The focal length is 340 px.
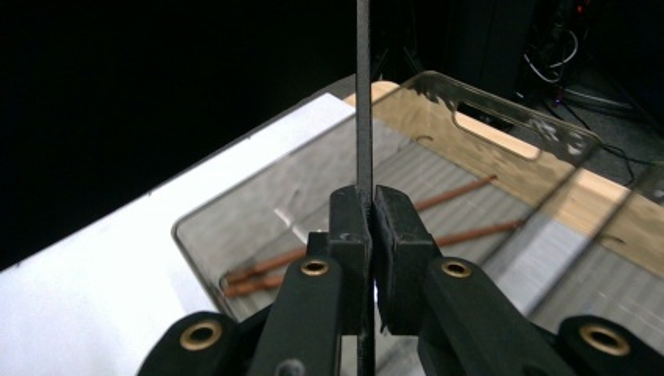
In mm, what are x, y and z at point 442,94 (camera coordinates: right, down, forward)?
(105, -88, 321)

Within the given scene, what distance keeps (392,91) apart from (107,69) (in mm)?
1054

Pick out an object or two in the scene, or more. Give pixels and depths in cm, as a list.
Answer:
- thin black chopstick (364, 94): 10.9 cm

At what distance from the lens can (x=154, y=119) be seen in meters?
1.180

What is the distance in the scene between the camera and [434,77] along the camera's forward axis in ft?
1.037

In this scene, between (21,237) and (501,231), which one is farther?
(21,237)

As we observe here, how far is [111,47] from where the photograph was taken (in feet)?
3.275

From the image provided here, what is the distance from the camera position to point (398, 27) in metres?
1.276

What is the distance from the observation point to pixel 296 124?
418mm

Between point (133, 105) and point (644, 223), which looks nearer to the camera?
point (644, 223)

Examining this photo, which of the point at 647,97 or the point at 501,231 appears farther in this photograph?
the point at 647,97

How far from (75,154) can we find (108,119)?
0.487 ft

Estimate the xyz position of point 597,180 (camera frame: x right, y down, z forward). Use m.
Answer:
(0.235, -0.006, 0.299)

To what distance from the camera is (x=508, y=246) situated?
0.643ft

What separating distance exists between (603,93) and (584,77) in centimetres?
9.6

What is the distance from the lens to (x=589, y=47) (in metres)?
1.330

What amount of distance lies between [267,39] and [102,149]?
69.8 cm

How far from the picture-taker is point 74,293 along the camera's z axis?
28.9cm
